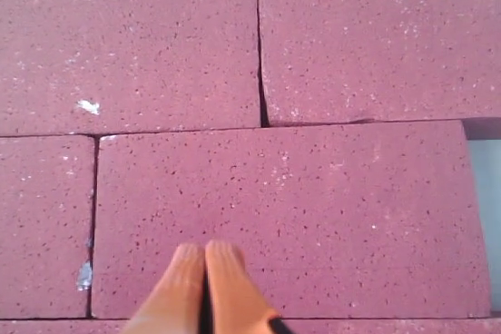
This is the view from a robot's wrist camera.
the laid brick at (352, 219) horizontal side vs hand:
right
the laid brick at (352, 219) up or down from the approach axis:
down
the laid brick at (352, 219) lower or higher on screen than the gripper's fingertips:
higher
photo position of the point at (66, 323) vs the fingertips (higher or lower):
lower
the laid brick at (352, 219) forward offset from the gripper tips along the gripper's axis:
14.4 centimetres
